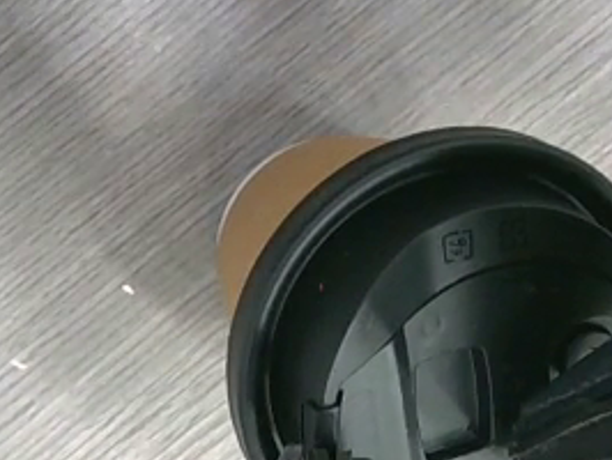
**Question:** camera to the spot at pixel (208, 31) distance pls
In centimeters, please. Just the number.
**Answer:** 23

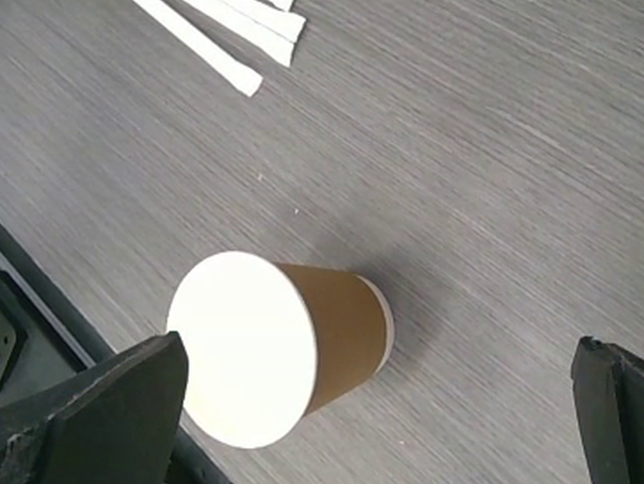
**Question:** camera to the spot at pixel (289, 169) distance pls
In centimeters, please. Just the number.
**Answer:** 42

